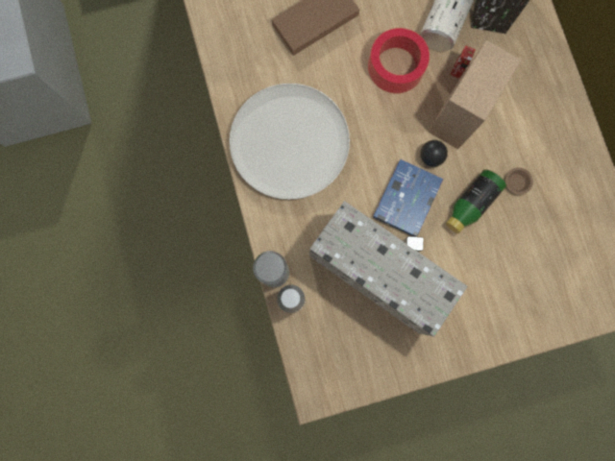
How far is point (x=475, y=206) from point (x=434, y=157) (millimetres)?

111 mm

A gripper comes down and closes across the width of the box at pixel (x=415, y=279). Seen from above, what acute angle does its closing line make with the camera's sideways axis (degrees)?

56 degrees

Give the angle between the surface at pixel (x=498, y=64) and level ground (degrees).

0 degrees

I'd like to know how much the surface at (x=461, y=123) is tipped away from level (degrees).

90 degrees

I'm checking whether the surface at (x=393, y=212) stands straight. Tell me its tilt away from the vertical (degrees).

90 degrees

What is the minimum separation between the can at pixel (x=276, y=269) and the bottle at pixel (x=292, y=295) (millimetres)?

7 mm

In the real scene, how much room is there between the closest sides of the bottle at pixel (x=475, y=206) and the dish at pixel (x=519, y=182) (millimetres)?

10 mm

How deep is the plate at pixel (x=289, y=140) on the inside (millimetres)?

12 mm

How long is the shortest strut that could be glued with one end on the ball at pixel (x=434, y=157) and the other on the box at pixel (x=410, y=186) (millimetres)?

9 mm

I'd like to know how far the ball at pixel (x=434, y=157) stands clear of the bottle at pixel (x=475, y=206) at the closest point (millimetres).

62 mm

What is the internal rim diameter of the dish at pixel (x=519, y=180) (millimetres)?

41 mm

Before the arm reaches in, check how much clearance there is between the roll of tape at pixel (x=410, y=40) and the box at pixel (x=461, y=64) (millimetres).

50 mm

